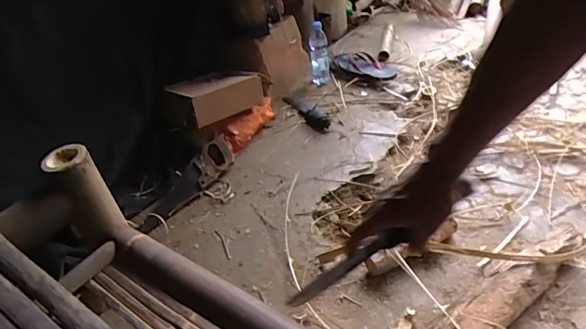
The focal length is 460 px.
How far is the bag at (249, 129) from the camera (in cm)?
156.8
